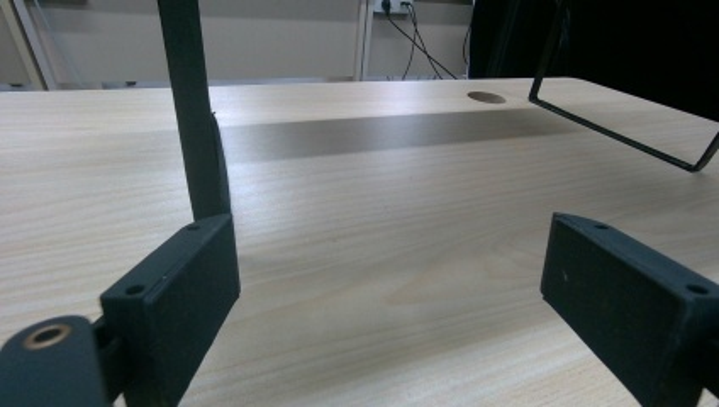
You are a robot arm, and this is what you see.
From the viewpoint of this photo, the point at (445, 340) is 187 millimeters away.
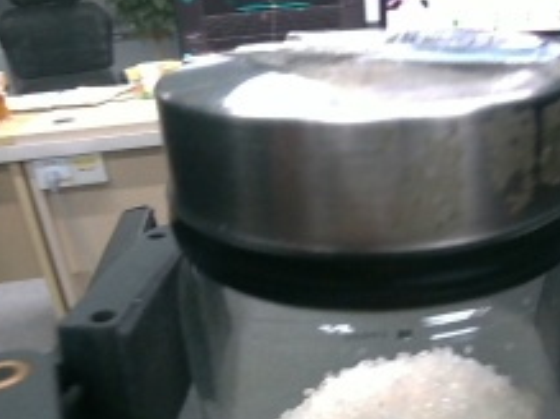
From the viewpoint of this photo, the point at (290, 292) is 62 millimeters away.
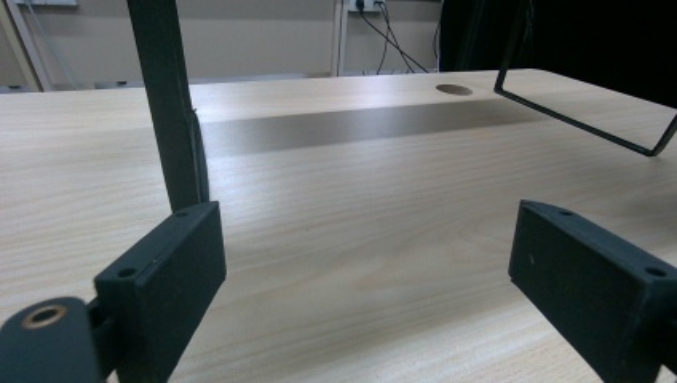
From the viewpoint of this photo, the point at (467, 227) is 259 millimeters away.
